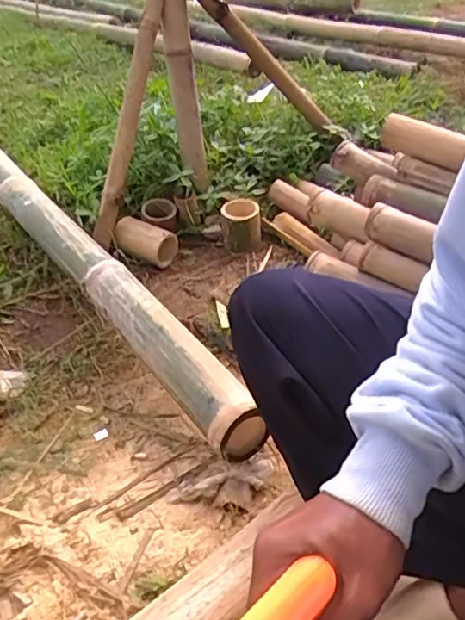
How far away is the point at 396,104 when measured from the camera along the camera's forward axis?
4.911 ft

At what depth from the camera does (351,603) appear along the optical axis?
0.311 m

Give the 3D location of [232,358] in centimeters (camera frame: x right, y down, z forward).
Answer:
(0.1, 8.1, 92.7)

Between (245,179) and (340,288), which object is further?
(245,179)

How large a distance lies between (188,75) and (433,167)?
514 mm

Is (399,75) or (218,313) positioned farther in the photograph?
(399,75)

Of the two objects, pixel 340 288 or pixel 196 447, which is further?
pixel 196 447

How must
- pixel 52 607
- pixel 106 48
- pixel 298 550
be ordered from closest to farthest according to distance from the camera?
pixel 298 550 < pixel 52 607 < pixel 106 48

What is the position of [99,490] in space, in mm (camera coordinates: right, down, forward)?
(-177, 241, 750)

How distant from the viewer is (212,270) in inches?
44.77

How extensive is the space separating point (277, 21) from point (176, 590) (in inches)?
80.74

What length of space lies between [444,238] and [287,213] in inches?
33.21

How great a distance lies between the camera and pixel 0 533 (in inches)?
27.92

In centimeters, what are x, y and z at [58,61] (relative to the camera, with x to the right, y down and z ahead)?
(-60.2, -85.8, 186.4)

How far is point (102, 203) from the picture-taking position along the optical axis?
3.589 ft

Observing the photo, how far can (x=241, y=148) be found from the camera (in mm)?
1267

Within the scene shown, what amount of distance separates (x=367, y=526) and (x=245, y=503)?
390mm

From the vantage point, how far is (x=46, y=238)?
1.056 metres

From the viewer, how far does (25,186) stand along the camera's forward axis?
3.649ft

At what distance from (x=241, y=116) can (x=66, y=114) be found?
1.688ft

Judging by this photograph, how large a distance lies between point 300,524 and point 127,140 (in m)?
0.921

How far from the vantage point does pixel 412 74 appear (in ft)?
5.361

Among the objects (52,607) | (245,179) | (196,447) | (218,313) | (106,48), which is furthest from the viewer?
(106,48)
